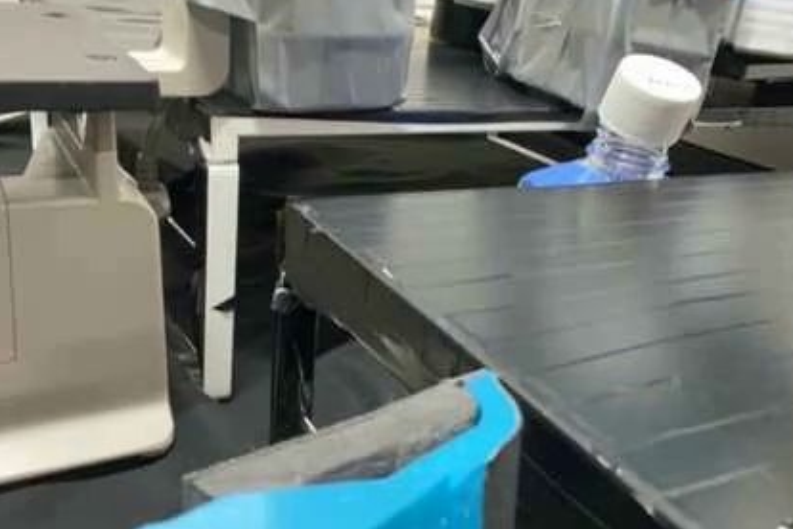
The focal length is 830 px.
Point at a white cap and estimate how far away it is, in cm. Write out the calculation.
Position in the image: (654, 96)
Opposite edges: (612, 82), (690, 119)
Apparent size = sqrt((690 - 612)**2 + (119 - 82)**2) = 86 px
True size ~ 3.8 cm
Depth = focal length * true size / apparent size = 830 * 3.8 / 86 = 36.7 cm
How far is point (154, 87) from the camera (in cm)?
31.7
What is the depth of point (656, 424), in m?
0.18
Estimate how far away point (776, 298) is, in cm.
25.5
